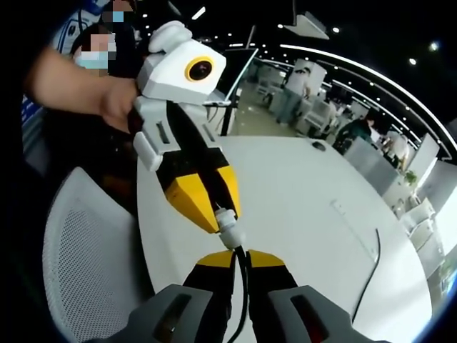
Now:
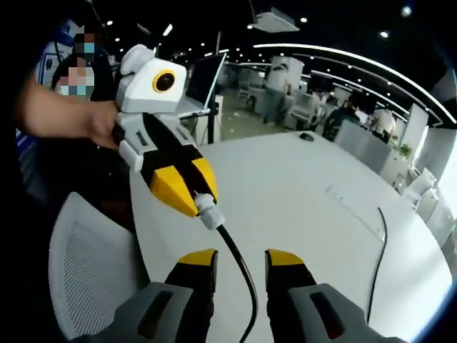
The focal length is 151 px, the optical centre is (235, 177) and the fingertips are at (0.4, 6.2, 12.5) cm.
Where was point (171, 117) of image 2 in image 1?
[199, 111]
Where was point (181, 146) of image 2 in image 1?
[207, 149]
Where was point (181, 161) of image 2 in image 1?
[204, 167]
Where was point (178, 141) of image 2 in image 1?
[203, 141]
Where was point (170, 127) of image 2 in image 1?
[196, 123]
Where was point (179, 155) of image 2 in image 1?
[203, 159]
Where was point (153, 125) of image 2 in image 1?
[177, 118]
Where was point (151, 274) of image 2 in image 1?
[149, 261]
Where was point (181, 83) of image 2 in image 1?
[217, 74]
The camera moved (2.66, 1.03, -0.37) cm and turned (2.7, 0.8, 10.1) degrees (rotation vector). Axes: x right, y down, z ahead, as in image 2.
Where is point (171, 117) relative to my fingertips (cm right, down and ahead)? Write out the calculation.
In image 1: (199, 111)
Lens distortion: too large to triangulate
Depth by eye ≈ 17.0 cm
Right of the camera ≈ -8.1 cm
Down from the camera ≈ -7.6 cm
Offset = (right, down, depth) - fingertips = (-8.1, -7.6, 17.0) - (0.4, 6.2, 12.5) = (-8.5, -13.8, 4.5) cm
Would closing now pinch that exact spot? no
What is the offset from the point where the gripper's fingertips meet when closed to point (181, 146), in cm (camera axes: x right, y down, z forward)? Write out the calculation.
In image 1: (207, 149)
Lens distortion: too large to triangulate
Depth by eye ≈ 14.8 cm
Right of the camera ≈ -5.6 cm
Down from the camera ≈ -3.2 cm
Offset = (right, down, depth) - fingertips = (-5.6, -3.2, 14.8) - (0.4, 6.2, 12.5) = (-6.0, -9.4, 2.3) cm
Would closing now pinch that exact spot? no
